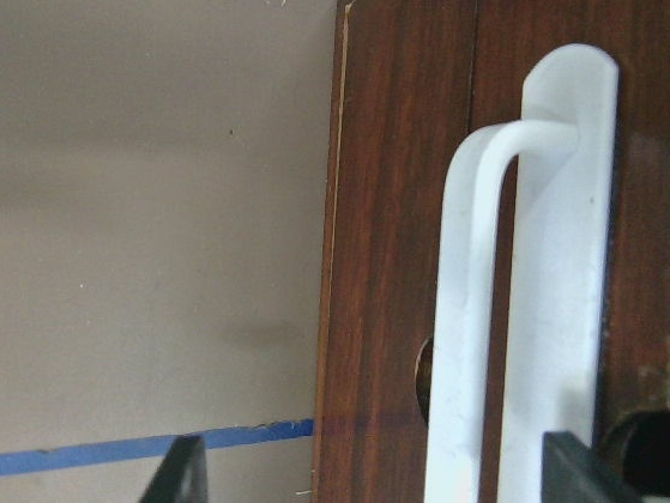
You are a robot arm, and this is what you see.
distance camera the spot at (171, 283)
No need to be exact.
~26 cm.
distance camera the spot at (390, 264)
No need to be exact.
~23 cm.
distance camera the spot at (138, 206)
No need to be exact.
~25 cm.
distance camera the spot at (140, 435)
No need to be exact.
~27 cm.
